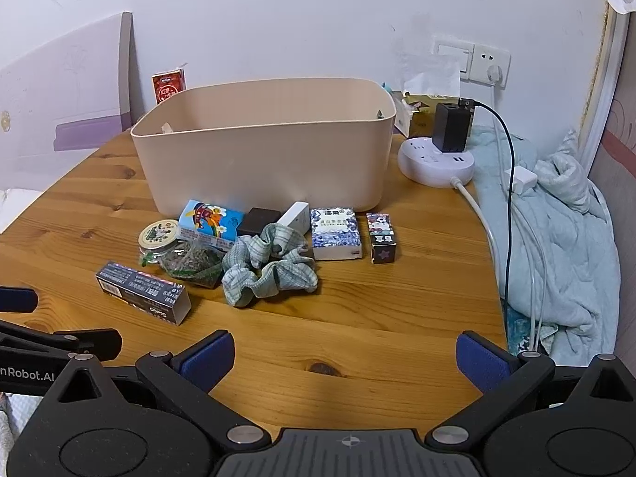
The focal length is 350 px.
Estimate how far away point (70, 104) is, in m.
0.723
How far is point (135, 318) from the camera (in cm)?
27.2
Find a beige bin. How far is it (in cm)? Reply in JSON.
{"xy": [264, 145], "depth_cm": 31.8}
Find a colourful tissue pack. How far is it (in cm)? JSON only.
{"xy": [209, 224], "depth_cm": 33.0}
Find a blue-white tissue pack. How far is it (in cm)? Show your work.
Position in the image: (335, 233)
Edges: (312, 236), (359, 232)
Span in pixels = sqrt((359 - 312)^2 + (236 - 232)^2) = 47 px
Real span: about 4.7 cm
Distance from the camera = focal length * real span / span in pixels = 350 * 4.7 / 47 = 35.0 cm
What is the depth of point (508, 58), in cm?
62.9
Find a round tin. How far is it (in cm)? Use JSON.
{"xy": [158, 235], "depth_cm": 33.1}
